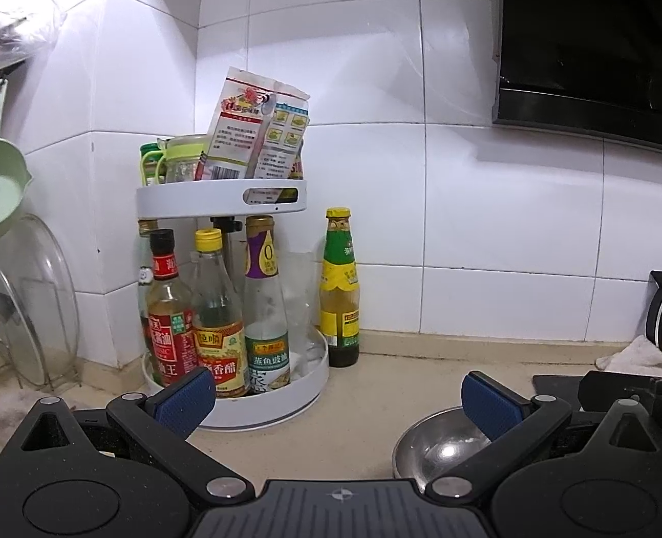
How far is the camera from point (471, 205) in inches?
23.70

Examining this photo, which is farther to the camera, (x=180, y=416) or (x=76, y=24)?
(x=76, y=24)

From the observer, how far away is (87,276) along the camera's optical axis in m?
0.51

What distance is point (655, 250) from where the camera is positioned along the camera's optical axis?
51.3 centimetres

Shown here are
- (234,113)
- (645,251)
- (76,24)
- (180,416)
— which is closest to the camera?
(180,416)

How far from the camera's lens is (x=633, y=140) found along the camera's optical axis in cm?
45.5

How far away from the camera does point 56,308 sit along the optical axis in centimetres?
47.7

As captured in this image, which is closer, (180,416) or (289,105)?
(180,416)

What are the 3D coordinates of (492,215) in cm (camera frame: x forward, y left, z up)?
(59.5, -27.0, 9.2)

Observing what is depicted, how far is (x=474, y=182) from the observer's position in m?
0.59

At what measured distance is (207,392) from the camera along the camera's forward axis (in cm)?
12.7

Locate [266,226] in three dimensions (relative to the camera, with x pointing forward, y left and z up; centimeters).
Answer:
(45.4, 7.8, 5.1)

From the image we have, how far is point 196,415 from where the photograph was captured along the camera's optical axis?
4.64 inches

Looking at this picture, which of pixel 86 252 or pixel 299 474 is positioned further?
pixel 86 252

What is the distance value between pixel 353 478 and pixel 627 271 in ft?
1.93

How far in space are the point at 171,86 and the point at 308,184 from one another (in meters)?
0.33

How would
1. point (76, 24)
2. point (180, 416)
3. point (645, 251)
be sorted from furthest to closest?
point (645, 251)
point (76, 24)
point (180, 416)

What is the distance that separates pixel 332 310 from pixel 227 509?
565 mm

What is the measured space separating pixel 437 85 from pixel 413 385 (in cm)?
49.6

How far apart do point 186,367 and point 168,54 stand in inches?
21.84

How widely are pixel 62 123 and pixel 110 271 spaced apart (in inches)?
10.18

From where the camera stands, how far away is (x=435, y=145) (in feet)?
1.96

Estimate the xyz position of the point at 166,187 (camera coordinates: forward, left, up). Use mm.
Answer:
(413, 193, 96)
